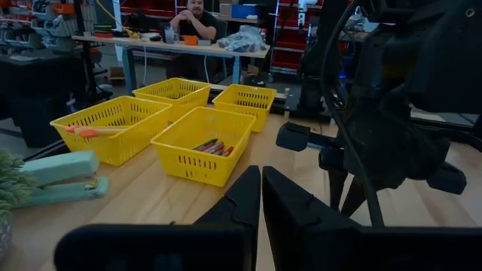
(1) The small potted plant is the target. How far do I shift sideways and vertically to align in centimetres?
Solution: left by 19.9 centimeters, down by 4.8 centimeters
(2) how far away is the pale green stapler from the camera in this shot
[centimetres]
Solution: about 27.3 centimeters
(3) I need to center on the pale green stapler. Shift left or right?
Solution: left
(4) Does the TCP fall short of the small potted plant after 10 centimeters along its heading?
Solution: no
